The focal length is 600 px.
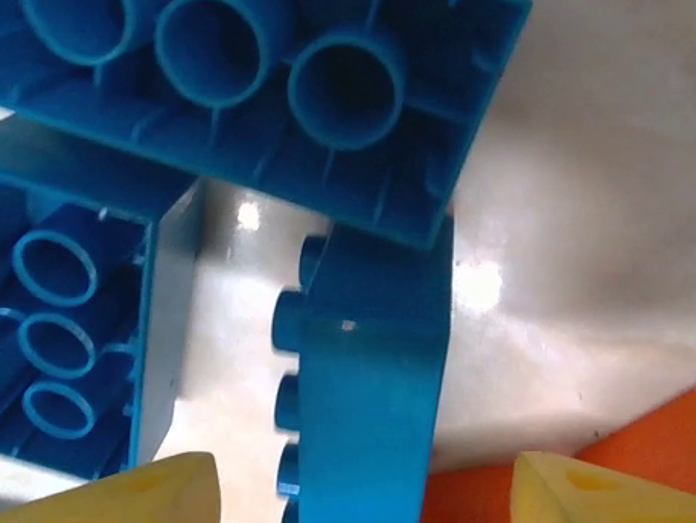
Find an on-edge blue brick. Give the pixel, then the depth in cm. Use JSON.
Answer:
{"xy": [370, 403], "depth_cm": 8.1}

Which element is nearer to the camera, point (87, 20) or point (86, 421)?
point (87, 20)

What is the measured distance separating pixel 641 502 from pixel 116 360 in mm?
87

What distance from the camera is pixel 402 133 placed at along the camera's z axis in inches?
3.28

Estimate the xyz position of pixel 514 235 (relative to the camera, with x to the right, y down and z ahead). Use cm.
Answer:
(2.8, -0.4, 9.9)

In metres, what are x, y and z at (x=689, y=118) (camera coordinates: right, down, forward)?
(0.050, -0.021, 0.085)

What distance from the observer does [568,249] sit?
0.10m

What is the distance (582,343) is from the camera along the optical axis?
0.11m

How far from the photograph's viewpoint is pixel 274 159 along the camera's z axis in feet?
0.26

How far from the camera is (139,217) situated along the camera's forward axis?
3.22 inches

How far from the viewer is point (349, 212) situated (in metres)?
0.08

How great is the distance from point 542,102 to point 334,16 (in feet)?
0.11

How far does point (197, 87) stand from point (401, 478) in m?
0.06

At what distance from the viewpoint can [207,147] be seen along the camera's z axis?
0.252 ft

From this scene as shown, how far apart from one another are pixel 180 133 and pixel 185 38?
0.48 inches

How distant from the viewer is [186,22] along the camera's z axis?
7.0cm

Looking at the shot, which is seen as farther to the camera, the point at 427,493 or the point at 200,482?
the point at 427,493

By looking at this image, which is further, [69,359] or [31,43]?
[69,359]
